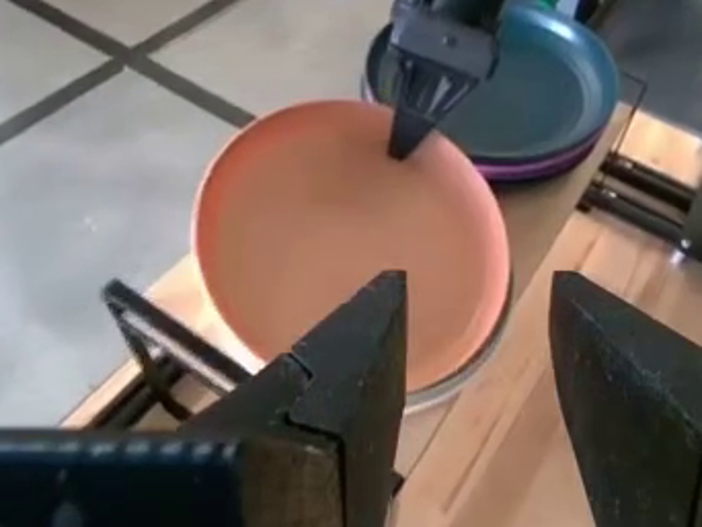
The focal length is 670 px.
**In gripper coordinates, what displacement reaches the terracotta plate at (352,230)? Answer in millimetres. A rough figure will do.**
left by 60 millimeters; down by 120 millimeters; forward by 301 millimeters

